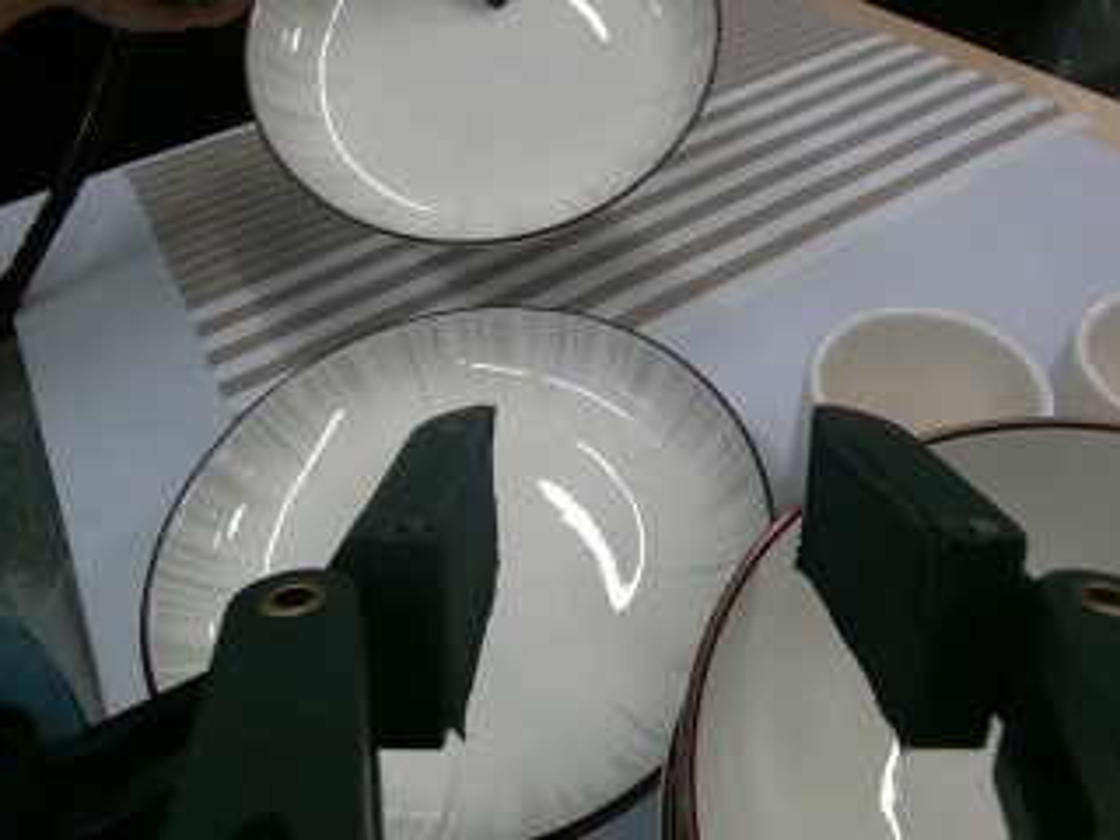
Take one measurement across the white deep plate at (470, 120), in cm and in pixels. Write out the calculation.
True span ≈ 16.3 cm
Edge pixels: (260, 120), (691, 120)
Span in the image = 691 - 260 = 431 px
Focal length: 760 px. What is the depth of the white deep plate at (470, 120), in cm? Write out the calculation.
Depth = focal length · true span / span in the image = 760 · 16.3 / 431 = 28.7 cm
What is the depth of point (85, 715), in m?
0.253
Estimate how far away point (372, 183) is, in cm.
29.5
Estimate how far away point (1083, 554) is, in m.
0.137
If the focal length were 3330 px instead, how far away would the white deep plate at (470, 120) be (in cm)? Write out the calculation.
Depth = focal length · true span / span in the image = 3330 · 16.3 / 431 = 125.9 cm
